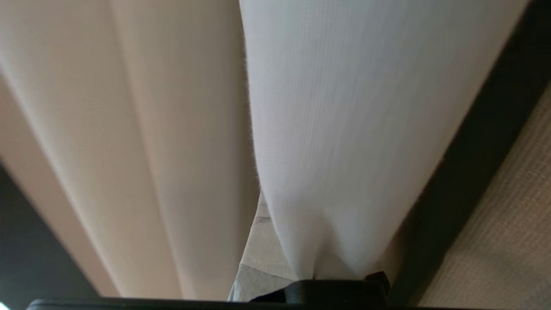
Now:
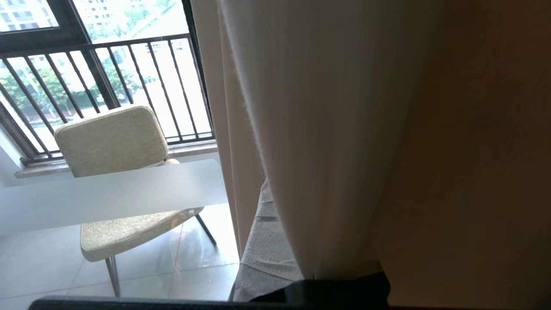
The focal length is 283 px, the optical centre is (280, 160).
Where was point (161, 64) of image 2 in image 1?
out of view
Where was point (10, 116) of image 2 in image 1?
out of view
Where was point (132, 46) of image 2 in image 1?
out of view
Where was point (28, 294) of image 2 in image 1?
out of view
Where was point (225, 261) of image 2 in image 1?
out of view
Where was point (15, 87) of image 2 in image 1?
out of view
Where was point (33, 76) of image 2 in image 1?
out of view
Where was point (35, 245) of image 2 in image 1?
out of view
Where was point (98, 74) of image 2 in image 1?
out of view
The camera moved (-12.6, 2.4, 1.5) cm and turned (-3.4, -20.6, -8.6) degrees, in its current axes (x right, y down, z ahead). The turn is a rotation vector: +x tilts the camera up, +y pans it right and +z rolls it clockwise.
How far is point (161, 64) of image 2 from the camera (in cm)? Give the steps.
Match in image 1: out of view, so can't triangulate
Estimated depth ≈ 162.5 cm
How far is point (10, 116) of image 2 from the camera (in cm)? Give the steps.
Match in image 1: out of view, so can't triangulate
Estimated depth ≈ 173.0 cm
